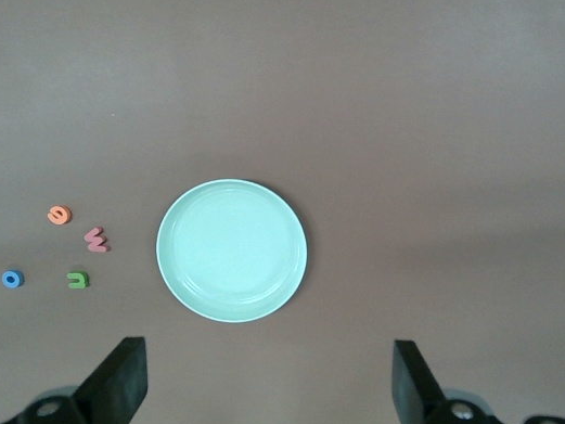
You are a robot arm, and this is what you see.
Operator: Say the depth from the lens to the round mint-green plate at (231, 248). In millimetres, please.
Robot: Looks like 575 mm.
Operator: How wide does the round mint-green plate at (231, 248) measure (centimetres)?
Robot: Probably around 19.8 cm.
